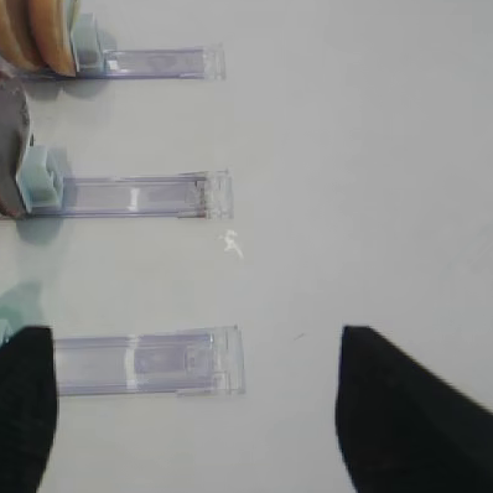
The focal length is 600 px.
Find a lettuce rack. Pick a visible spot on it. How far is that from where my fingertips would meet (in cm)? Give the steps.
Where the fingertips would meet: at (195, 364), depth ≈ 12.2 cm
Lettuce rack: at (144, 362), depth ≈ 34.8 cm
Forward = object depth - fingertip depth = 34.8 - 12.2 = 22.6 cm
Right of the fingertips ≈ -3.0 cm
Down from the fingertips ≈ 4.5 cm
Straight-line distance = √(forward² + right² + down²) = √(22.6² + (-3.0)² + 4.5²) = 23.2 cm
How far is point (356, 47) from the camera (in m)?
0.52
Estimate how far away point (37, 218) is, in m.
0.41
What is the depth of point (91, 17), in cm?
48.1
